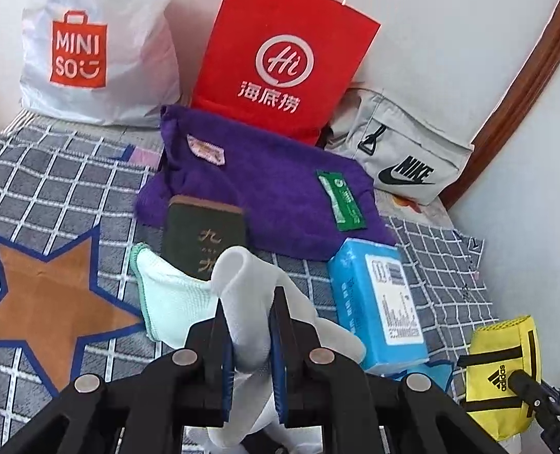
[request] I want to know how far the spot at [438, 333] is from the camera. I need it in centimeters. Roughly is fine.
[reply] Its depth is about 41 centimeters.
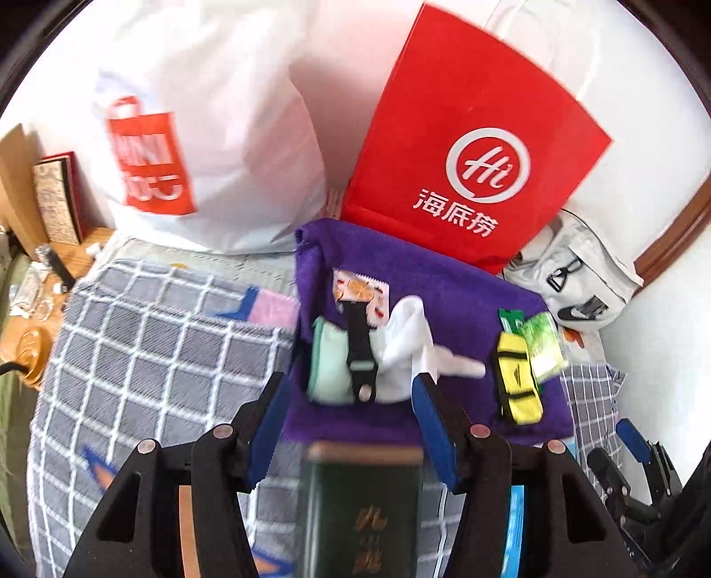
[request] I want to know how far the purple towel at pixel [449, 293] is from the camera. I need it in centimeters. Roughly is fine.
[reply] Its depth is about 32 centimeters.
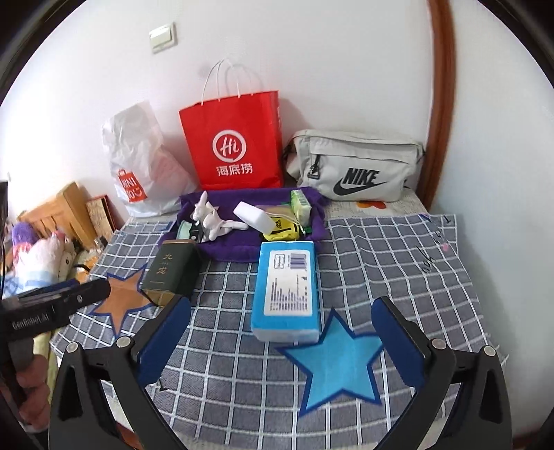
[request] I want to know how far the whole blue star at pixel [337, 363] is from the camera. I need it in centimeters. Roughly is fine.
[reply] Its depth is about 25 centimeters.
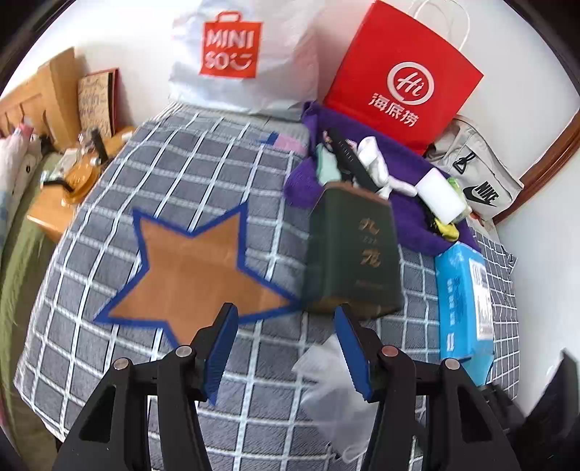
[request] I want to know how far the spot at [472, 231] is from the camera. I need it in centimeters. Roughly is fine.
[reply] Its depth is about 38 centimeters.
